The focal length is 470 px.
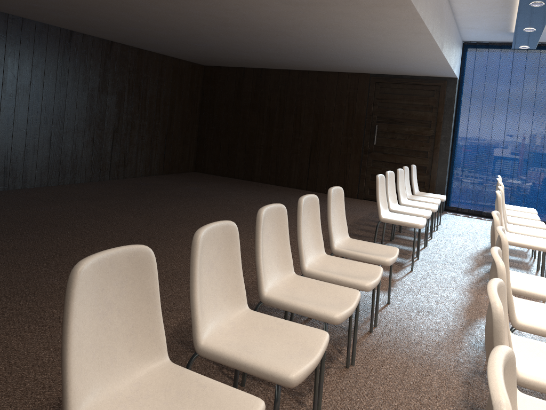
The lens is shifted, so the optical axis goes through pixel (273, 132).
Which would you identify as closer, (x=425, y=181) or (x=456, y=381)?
(x=456, y=381)

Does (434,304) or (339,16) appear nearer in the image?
(434,304)

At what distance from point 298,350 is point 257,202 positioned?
585cm

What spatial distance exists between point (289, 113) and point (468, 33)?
3736mm

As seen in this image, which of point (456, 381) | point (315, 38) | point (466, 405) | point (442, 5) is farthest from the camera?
point (315, 38)

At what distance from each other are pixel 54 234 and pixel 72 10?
8.92ft

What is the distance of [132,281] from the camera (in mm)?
1623

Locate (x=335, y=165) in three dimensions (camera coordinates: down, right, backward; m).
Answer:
(0.66, 1.24, -9.34)

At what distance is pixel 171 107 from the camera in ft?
32.2

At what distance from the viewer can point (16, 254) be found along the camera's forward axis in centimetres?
404

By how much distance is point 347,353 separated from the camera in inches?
106

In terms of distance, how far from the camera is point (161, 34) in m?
6.88

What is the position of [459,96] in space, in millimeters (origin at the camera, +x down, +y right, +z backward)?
(-657, 3429, -8574)

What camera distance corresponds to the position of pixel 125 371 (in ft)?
5.10

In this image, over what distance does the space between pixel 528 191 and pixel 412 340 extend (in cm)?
607

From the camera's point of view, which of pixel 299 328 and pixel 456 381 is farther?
pixel 456 381

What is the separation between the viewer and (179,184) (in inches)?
345

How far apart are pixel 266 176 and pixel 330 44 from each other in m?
4.36

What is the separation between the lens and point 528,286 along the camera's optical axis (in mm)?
3060

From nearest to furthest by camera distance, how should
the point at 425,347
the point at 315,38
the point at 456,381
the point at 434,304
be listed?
1. the point at 456,381
2. the point at 425,347
3. the point at 434,304
4. the point at 315,38

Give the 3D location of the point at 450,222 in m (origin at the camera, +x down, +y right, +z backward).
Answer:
(1.46, 2.90, -7.64)

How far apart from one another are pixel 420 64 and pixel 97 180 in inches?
227

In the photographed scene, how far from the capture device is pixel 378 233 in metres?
6.31
